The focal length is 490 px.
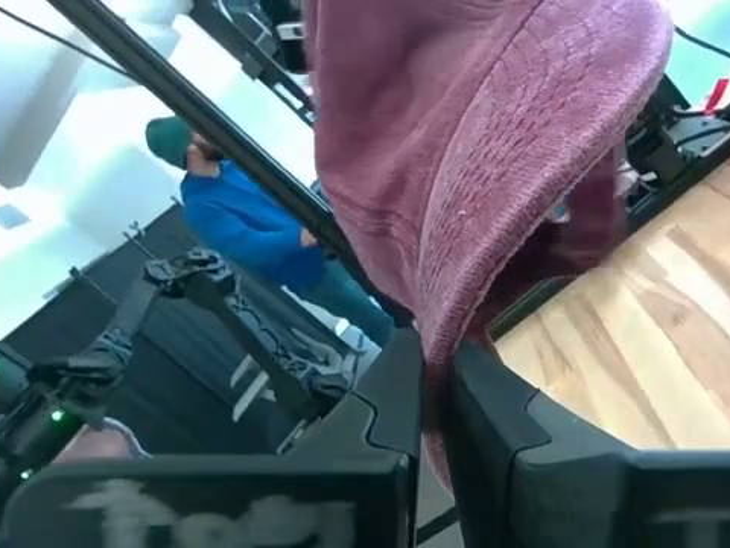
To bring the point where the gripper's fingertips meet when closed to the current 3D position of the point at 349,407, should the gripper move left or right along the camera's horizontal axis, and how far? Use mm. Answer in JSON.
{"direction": "left", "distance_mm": 19}

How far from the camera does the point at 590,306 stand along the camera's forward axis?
59.1 centimetres

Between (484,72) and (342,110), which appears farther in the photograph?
(342,110)

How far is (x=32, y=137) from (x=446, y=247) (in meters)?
4.281

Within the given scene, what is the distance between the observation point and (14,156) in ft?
11.796

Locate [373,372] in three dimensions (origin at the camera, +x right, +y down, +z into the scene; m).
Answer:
(0.002, 0.016, 0.082)

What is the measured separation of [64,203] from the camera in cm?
365.1

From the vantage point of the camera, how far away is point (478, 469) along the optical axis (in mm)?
75

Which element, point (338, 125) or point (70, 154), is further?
point (70, 154)

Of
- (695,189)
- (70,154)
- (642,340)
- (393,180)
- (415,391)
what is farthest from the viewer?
(70,154)

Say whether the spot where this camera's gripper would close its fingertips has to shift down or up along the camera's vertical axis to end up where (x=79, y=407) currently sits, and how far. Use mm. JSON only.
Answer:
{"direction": "down", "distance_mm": 172}

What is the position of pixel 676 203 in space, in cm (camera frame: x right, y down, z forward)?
(38.6, -8.8, 59.2)

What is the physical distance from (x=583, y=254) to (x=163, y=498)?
4.62 inches

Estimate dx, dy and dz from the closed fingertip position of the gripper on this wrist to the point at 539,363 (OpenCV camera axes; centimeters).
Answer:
(19.8, 9.1, 48.9)

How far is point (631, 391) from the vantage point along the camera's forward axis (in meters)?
0.453

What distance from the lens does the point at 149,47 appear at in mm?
624

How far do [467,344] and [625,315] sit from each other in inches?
20.13

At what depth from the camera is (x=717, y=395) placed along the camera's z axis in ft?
1.252

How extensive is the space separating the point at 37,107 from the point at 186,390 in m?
2.344

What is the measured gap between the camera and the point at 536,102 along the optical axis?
0.093 metres

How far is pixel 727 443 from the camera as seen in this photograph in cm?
34.9

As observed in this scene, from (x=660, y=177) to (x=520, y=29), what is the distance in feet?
1.959

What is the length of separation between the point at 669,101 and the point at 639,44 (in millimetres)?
658

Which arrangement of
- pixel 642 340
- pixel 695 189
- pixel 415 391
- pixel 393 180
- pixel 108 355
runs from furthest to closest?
1. pixel 108 355
2. pixel 695 189
3. pixel 642 340
4. pixel 393 180
5. pixel 415 391

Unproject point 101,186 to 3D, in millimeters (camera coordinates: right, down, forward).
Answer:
(-1874, -624, 3630)

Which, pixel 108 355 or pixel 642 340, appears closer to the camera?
pixel 642 340

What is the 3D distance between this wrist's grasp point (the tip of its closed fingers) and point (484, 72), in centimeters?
6.4
